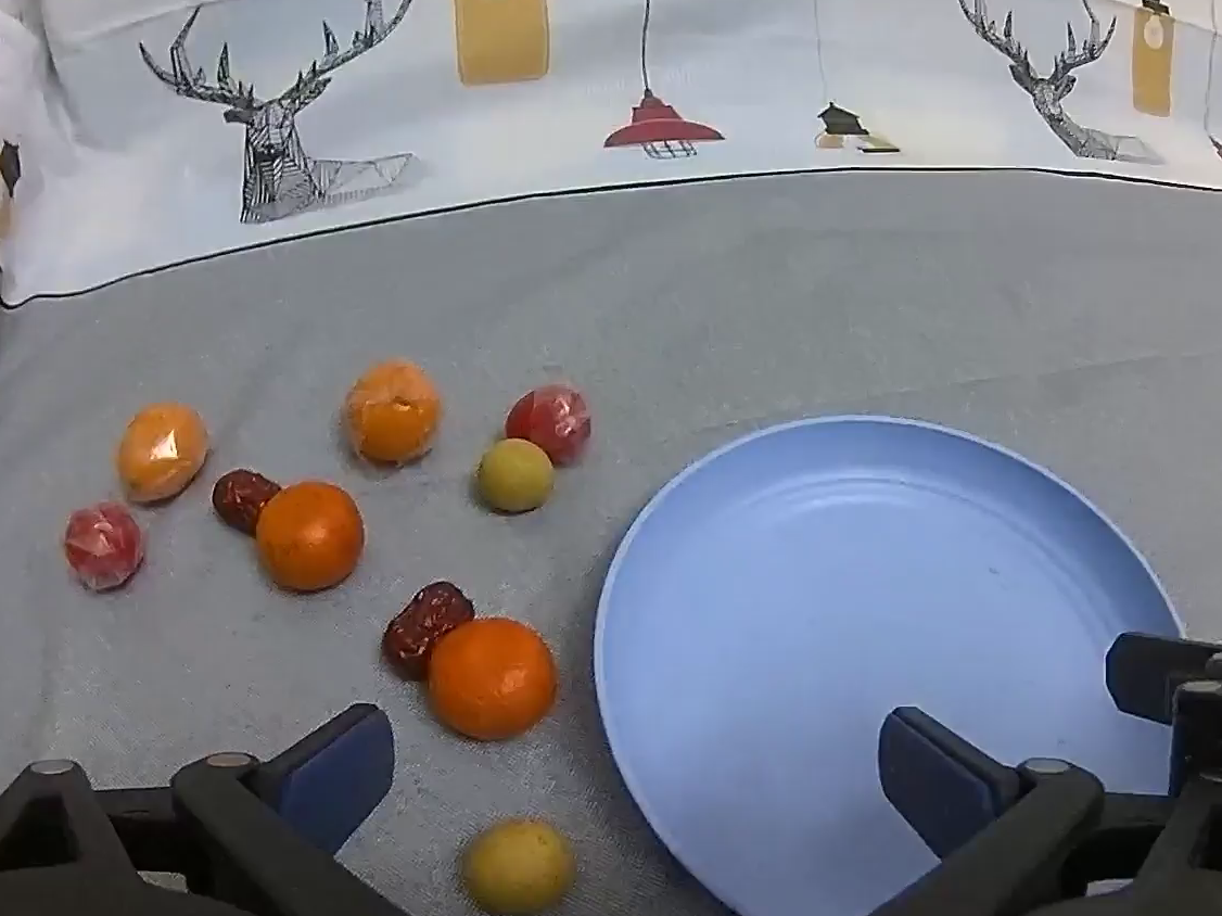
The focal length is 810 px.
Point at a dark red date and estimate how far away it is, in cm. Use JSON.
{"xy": [427, 628], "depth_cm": 23.9}
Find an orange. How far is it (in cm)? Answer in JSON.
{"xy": [492, 677], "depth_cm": 22.3}
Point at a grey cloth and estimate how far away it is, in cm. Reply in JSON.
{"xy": [882, 316], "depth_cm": 37.6}
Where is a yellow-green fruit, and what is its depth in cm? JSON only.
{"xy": [519, 867], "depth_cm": 18.9}
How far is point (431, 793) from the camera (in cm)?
22.0
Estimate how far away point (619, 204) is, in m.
0.43
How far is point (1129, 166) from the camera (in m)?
0.54
